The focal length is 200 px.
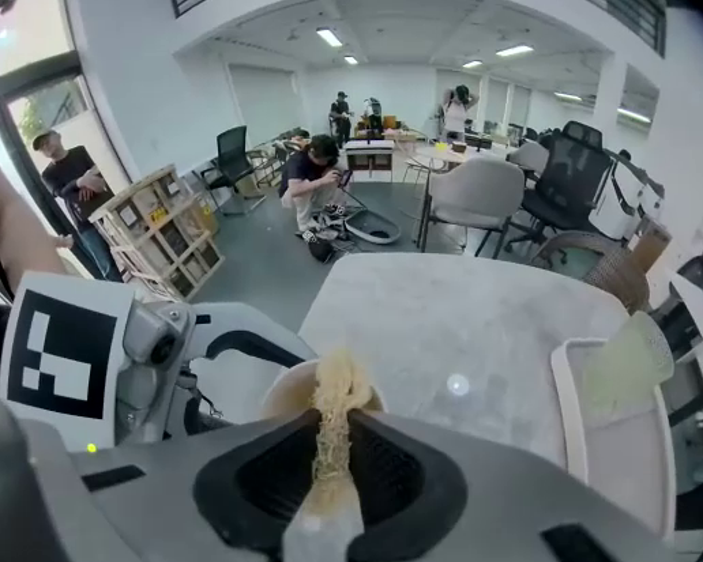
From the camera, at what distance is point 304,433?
7.9 centimetres

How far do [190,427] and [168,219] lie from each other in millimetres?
1582

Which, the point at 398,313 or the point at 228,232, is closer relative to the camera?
the point at 398,313

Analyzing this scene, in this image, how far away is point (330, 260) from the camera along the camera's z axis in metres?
1.511

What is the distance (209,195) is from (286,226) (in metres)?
1.305

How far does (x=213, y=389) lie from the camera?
88.0 cm

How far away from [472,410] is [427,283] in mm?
183

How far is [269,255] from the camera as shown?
1.622 meters

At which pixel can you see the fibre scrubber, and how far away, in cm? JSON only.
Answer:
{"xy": [335, 393], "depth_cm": 9.8}

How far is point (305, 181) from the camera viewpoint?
142.7cm

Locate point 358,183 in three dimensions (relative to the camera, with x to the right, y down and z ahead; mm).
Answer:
(106, -1282, 2609)

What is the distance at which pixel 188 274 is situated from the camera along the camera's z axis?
1315mm

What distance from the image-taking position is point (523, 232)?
154.5cm

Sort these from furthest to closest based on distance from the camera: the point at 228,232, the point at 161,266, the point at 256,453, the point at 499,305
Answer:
the point at 228,232 → the point at 161,266 → the point at 499,305 → the point at 256,453

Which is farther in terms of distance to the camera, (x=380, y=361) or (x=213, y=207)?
(x=213, y=207)

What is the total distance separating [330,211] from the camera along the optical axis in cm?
175.6

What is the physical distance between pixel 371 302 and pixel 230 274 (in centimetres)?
156.4

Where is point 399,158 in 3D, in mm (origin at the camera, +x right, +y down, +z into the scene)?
(609, -1535, 2411)
